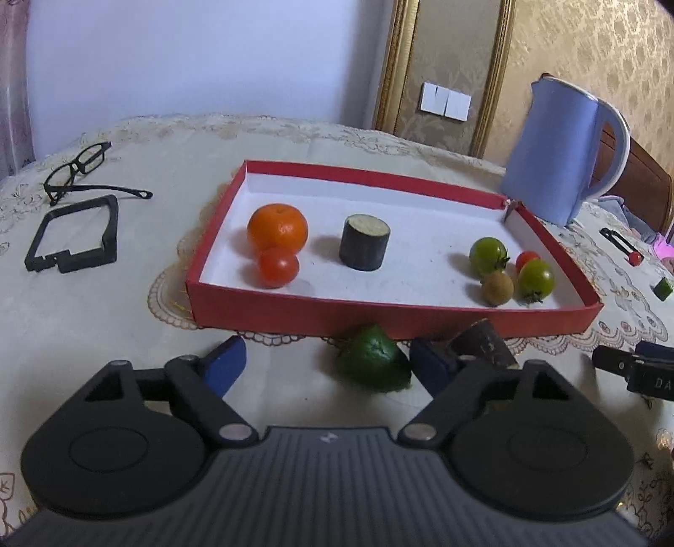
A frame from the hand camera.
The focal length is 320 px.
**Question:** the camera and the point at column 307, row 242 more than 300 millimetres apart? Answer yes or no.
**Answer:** No

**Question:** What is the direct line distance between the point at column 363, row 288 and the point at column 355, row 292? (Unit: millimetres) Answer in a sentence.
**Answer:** distance from the point at column 363, row 288 to the point at column 355, row 292 is roughly 8 millimetres

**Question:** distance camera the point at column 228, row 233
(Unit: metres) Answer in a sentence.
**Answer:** The estimated depth of the point at column 228, row 233 from the camera is 0.24 metres.

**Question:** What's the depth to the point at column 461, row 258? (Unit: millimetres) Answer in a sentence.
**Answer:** Looking through the camera, the point at column 461, row 258 is about 263 millimetres away.

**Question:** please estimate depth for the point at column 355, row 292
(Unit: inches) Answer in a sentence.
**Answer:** From the lens, the point at column 355, row 292 is about 8 inches away.

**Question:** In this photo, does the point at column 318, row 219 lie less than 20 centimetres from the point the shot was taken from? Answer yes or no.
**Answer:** No

